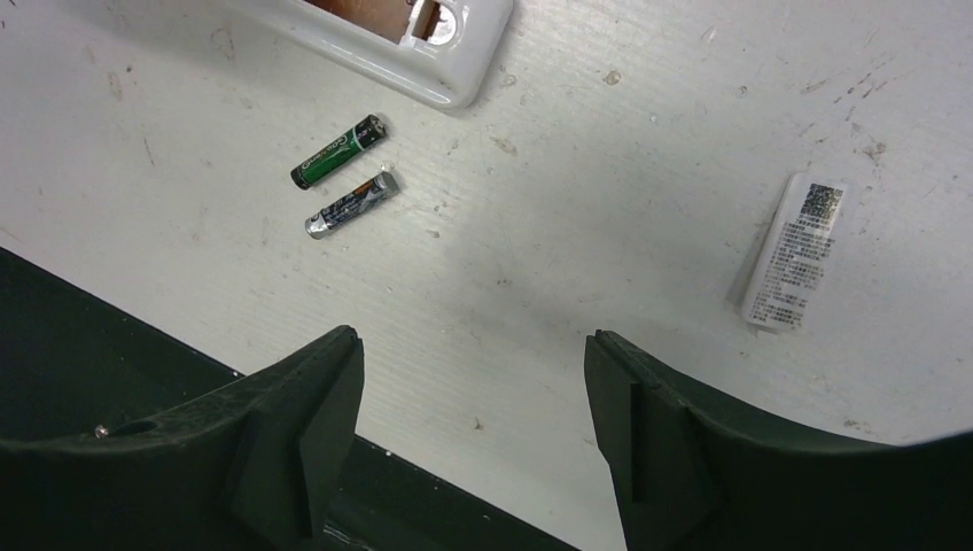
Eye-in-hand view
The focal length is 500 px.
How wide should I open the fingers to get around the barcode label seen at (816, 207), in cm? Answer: 2.3 cm, roughly.
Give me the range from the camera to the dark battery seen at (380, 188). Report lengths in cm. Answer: It's 19.5 cm away.
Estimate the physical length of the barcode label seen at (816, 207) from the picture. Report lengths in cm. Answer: Around 5.4 cm, longest side.
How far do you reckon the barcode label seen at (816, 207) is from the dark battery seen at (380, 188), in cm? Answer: They're about 15.8 cm apart.
